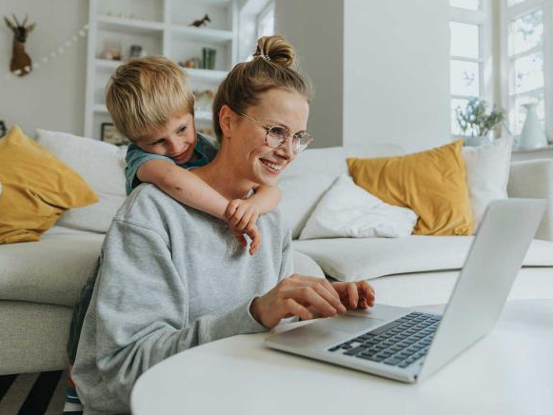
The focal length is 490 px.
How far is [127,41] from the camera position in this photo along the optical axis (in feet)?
16.0

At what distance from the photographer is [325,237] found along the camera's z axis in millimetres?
2080

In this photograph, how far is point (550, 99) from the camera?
3.60 metres

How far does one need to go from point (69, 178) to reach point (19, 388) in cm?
76

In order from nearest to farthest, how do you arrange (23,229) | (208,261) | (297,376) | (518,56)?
(297,376), (208,261), (23,229), (518,56)

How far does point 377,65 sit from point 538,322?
9.31ft

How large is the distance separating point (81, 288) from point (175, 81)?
2.08 ft

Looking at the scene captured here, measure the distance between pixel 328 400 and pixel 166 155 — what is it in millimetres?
753

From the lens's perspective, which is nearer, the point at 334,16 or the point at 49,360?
the point at 49,360

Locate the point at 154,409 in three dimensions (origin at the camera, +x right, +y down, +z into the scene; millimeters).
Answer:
(-108, 180, 440)

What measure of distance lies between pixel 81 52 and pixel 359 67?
114 inches

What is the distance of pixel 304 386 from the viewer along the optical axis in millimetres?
491

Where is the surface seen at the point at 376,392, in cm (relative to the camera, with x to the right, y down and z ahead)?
(10, 18, 47)

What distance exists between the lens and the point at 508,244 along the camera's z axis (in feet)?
1.88

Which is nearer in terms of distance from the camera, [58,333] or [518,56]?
[58,333]

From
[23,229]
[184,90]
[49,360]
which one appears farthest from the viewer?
[23,229]

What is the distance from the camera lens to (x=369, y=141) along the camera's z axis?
336 cm

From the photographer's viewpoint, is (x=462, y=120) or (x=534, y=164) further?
(x=462, y=120)

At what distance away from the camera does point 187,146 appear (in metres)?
1.10

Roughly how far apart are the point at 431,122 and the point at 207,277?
9.83 feet

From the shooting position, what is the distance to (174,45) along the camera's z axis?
507cm

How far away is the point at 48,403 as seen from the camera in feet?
5.04

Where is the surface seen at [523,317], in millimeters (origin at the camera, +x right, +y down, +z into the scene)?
(418, 186, 811)
